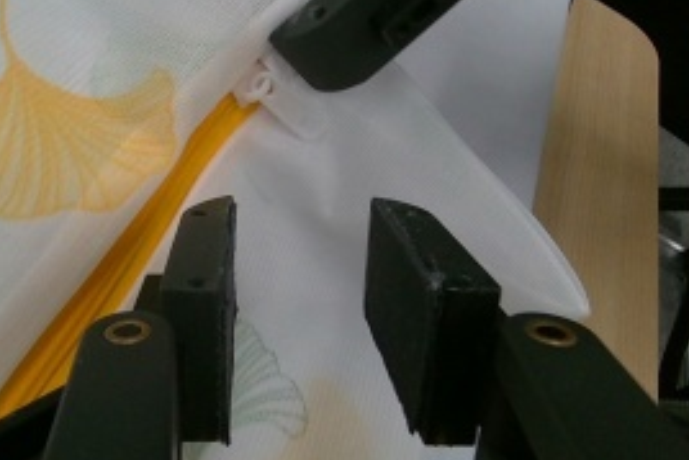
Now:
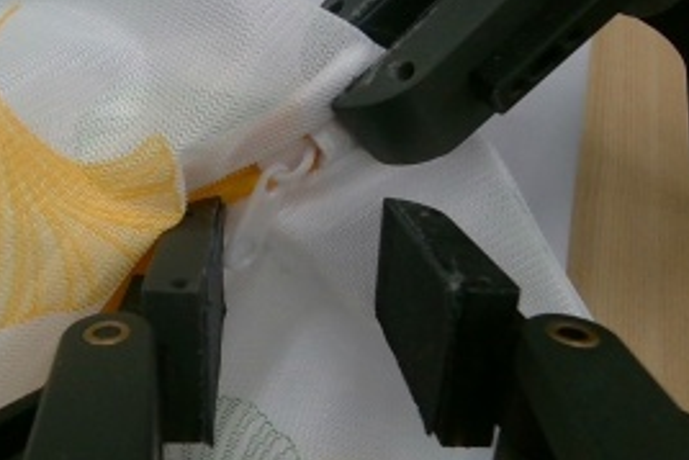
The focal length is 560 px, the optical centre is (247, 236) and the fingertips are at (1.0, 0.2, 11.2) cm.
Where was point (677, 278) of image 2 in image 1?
[637, 245]
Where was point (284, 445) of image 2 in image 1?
[268, 359]
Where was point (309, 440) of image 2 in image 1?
[291, 357]
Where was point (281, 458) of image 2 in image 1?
[264, 369]
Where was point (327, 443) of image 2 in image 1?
[307, 362]
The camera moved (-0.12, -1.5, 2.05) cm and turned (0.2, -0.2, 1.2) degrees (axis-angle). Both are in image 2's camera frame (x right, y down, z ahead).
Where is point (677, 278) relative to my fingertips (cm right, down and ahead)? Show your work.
Same point in image 1: (637, 245)
Lens distortion: small
With the camera's turn undone = (637, 245) rotated by (-0.2, 0.2, -1.2) degrees = (640, 239)
Shift in y = 239 - 278 = -39 px
Pixels from centre = 239 - 236 = 3 px
Depth = (focal length * move down - pixels from centre * move ahead) / shift = (560 * (-1.5) - 3 * 2.05) / (-39) = (-840 - 6.15) / (-39) = -846.15 / (-39) = 21.7 cm
Right of the camera ~ 16.9 cm
Down from the camera ~ 1.6 cm
From the fingertips = (right, down, depth) - fingertips = (16.9, 1.6, 21.7) - (1.0, 0.2, 11.2) = (15.9, 1.4, 10.5) cm
If I closed now, would that point be between the fingertips? no
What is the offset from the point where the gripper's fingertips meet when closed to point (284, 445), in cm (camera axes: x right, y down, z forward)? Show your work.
Same point in image 1: (268, 359)
Lens distortion: small
With the camera's turn undone = (268, 359) rotated by (-0.2, 0.2, -1.2) degrees = (273, 361)
Shift in y = 361 - 445 = -84 px
Pixels from centre = 361 - 236 = 125 px
Depth = (focal length * move down - pixels from centre * move ahead) / shift = (560 * (-1.5) - 125 * 2.05) / (-84) = (-840 - 256.25) / (-84) = -1096.25 / (-84) = 13.1 cm
Right of the camera = (x - centre x) * depth / focal length = (284 - 247) * 13.1 / 560 = 0.9 cm
Down from the camera = (y - centre y) * depth / focal length = (445 - 236) * 13.1 / 560 = 4.9 cm
From the fingertips = (right, down, depth) - fingertips = (0.9, 4.9, 13.1) - (1.0, 0.2, 11.2) = (-0.1, 4.7, 1.9) cm
If I closed now, would that point be between the fingertips? no
